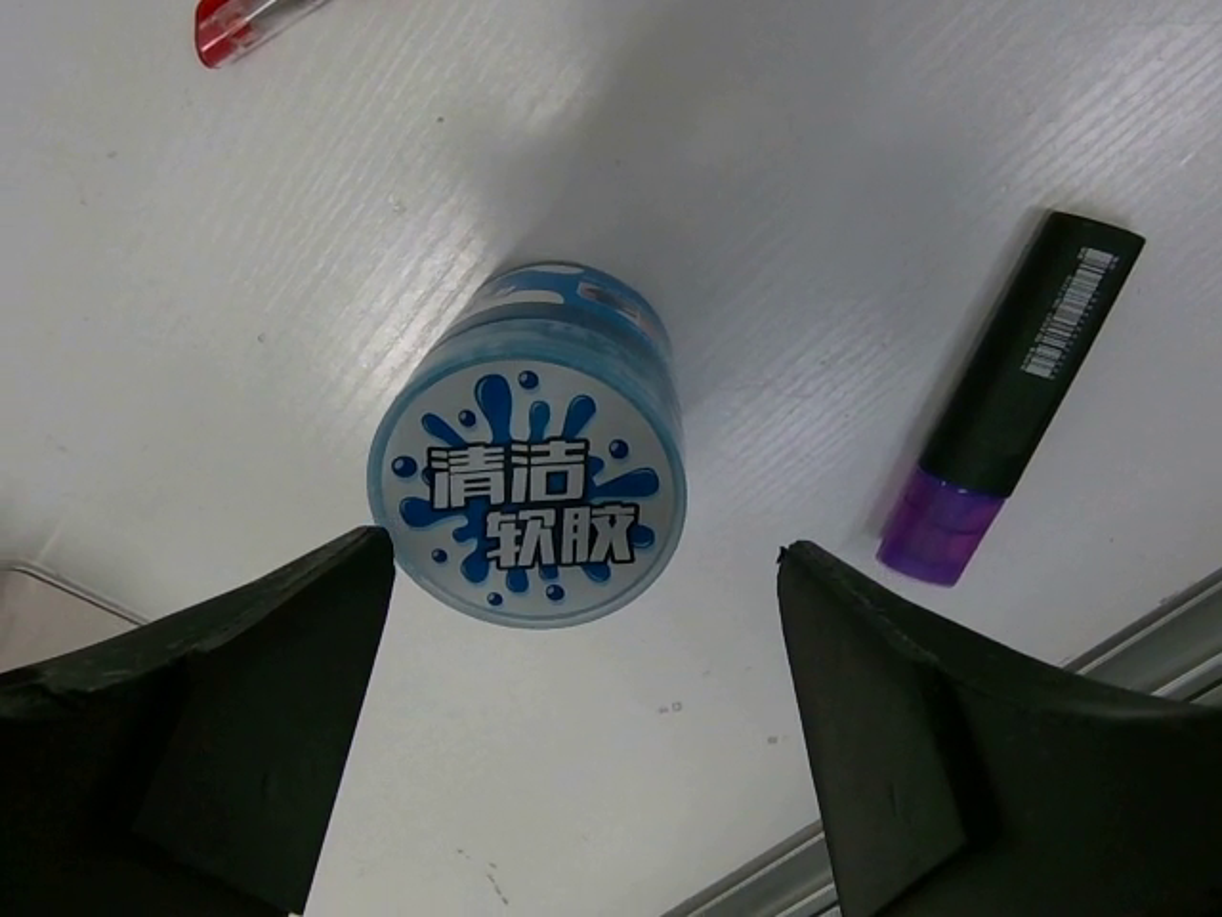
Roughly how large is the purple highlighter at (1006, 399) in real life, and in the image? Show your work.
Actual span: about 10.2 cm
Endpoints: (913, 575), (1099, 224)
Apparent span = sqrt((1099 - 913)^2 + (575 - 224)^2) = 397 px
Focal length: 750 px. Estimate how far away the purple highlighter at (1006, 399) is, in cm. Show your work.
Distance from the camera = focal length * actual span / apparent span = 750 * 10.2 / 397 = 19.3 cm
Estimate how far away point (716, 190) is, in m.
0.185
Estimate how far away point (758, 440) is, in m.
0.216
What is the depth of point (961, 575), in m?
0.221
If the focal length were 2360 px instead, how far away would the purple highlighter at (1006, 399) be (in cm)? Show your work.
Distance from the camera = focal length * actual span / apparent span = 2360 * 10.2 / 397 = 60.6 cm
